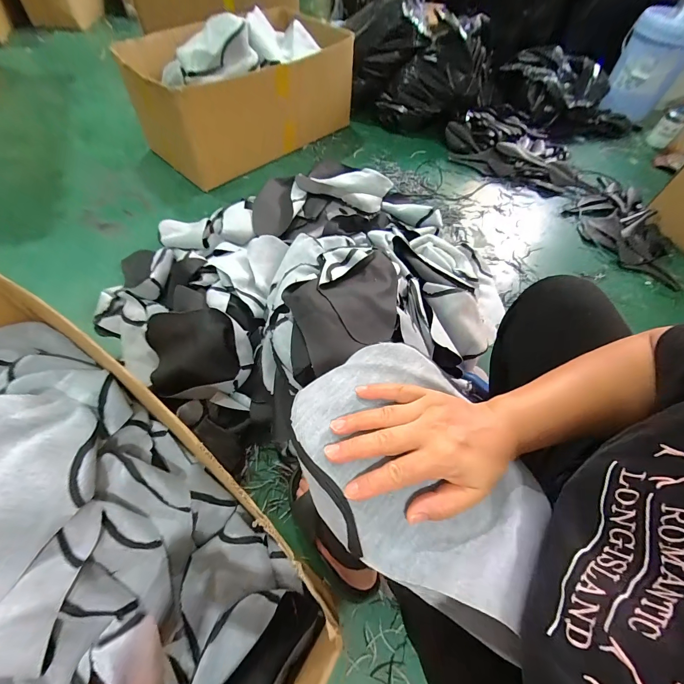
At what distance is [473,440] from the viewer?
27.7 cm

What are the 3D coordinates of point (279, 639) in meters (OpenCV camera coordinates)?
(-0.100, 0.472, 0.527)

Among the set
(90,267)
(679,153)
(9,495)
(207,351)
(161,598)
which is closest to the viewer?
(9,495)

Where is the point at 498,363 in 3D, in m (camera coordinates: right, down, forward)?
(0.239, 0.033, 0.508)

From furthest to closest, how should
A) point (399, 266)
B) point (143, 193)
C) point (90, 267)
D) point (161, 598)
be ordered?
point (143, 193)
point (90, 267)
point (399, 266)
point (161, 598)

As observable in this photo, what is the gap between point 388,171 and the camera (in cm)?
139.3

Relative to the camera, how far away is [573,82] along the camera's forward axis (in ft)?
5.18

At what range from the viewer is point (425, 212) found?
1170 millimetres

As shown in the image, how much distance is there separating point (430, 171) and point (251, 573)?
1463mm

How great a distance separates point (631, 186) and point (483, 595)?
1.81 meters

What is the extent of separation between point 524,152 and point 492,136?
0.489 ft

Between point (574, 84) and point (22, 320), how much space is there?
227.8 centimetres

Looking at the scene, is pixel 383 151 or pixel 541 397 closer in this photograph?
pixel 541 397

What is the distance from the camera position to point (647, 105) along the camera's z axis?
165.0 centimetres

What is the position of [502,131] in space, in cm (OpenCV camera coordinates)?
(67.6, -88.6, 139.5)

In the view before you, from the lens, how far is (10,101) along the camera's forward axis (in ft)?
4.67

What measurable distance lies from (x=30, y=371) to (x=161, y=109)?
3.074ft

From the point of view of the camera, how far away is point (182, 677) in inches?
18.36

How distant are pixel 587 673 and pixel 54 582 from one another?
569 millimetres

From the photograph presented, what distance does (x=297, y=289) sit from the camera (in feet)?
2.14

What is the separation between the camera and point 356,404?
31.8 cm

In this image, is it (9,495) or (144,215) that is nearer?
(9,495)

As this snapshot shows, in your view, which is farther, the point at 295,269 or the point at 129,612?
the point at 295,269
